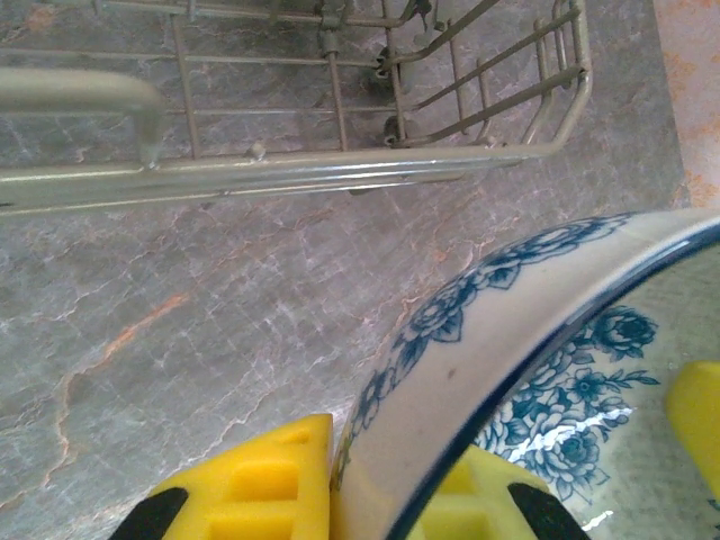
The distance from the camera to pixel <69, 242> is 24.0 centimetres.
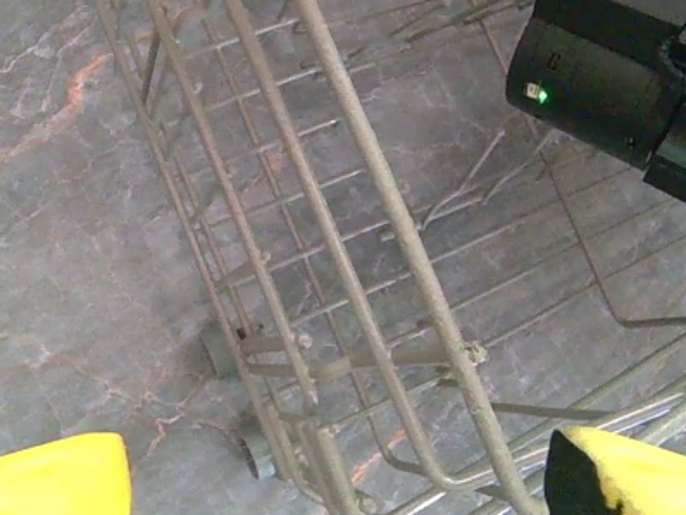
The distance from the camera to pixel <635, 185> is 47.7 centimetres.
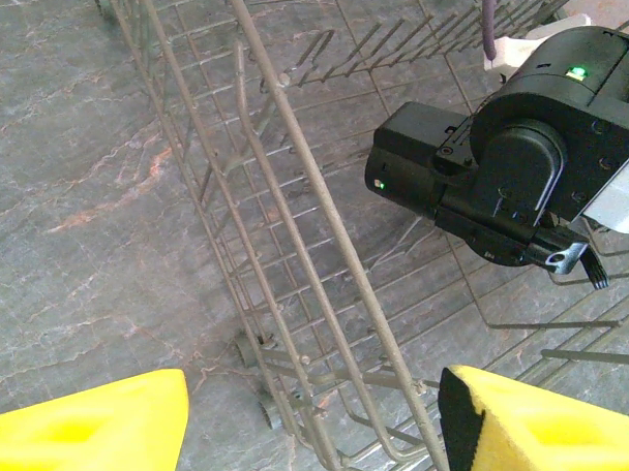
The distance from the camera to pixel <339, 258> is 40.0 centimetres.
